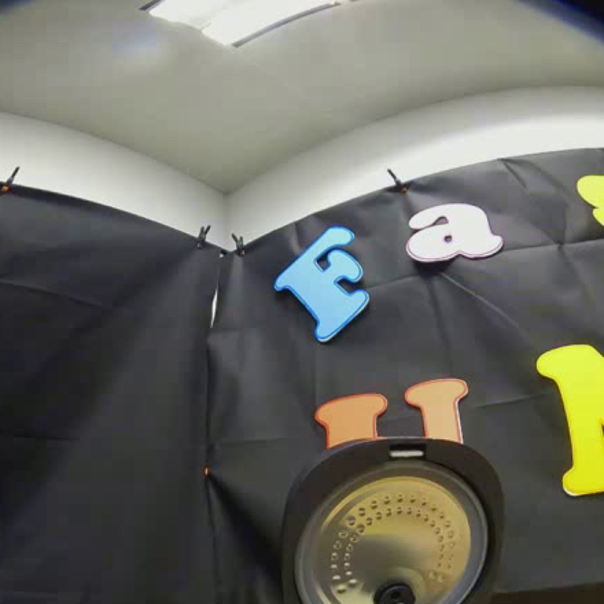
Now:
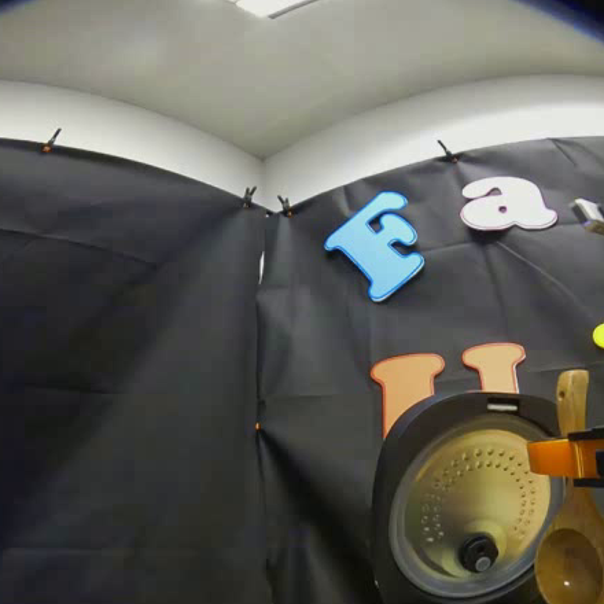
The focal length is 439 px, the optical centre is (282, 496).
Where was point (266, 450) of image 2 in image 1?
[215, 495]
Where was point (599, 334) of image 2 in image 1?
[542, 363]
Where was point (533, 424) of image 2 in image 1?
[444, 469]
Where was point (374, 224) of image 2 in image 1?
[321, 261]
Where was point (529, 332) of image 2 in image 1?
[471, 366]
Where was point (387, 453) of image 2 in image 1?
[292, 501]
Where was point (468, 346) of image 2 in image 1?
[411, 384]
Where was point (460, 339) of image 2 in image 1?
[403, 377]
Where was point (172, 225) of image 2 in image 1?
[124, 269]
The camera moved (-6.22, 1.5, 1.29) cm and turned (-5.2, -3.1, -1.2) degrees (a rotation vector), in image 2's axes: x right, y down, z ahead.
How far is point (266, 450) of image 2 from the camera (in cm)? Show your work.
Same point in image 1: (215, 495)
Lens distortion: too large to triangulate
Estimated depth: about 97.6 cm
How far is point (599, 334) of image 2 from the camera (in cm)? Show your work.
Same point in image 1: (542, 363)
Lens distortion: too large to triangulate
Estimated depth: about 57.9 cm
